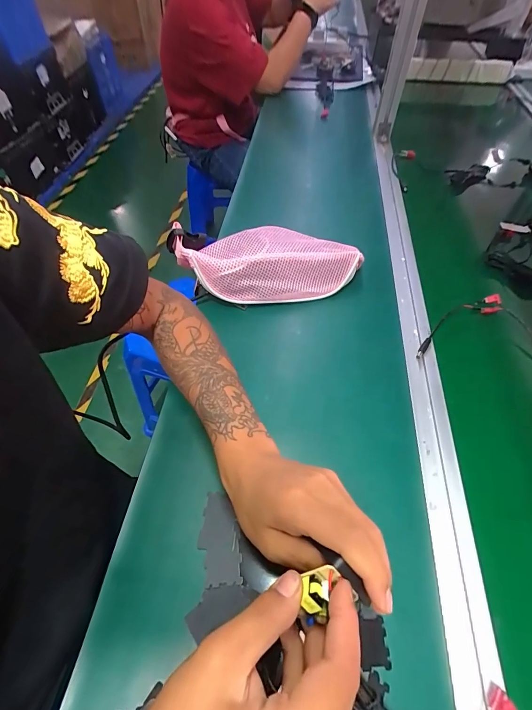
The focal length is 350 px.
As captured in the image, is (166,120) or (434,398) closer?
(434,398)

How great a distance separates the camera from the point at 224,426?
1.080ft

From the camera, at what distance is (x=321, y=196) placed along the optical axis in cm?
111.0

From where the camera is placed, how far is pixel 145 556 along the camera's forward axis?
0.324 meters

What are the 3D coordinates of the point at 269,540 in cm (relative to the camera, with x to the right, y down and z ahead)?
(0.2, 13.7, 25.7)

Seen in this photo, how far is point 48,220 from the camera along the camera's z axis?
0.278 meters

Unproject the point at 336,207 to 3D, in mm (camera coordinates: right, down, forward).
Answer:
(229, -478, 1123)

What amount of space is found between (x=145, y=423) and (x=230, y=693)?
1.086 m

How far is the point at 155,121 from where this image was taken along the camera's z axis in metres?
1.161

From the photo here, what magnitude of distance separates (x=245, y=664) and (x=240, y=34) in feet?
4.281

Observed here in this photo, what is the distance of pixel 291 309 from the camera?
1.690ft

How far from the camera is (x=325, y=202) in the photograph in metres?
1.119

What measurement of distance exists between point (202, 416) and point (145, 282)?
0.146 meters

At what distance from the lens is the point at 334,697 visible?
0.164m

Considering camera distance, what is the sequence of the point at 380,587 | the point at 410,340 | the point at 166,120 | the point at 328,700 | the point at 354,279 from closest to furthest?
the point at 328,700
the point at 380,587
the point at 410,340
the point at 354,279
the point at 166,120

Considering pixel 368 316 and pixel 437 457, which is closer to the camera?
pixel 437 457

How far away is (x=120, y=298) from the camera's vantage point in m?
0.349

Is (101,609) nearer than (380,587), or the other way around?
(380,587)

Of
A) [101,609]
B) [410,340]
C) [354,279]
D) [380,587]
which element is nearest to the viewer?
[380,587]

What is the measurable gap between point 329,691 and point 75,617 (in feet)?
1.075

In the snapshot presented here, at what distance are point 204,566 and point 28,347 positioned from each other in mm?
241

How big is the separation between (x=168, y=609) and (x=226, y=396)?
19.1 centimetres

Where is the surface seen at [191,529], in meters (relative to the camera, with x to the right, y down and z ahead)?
(-0.072, 0.170, 0.337)
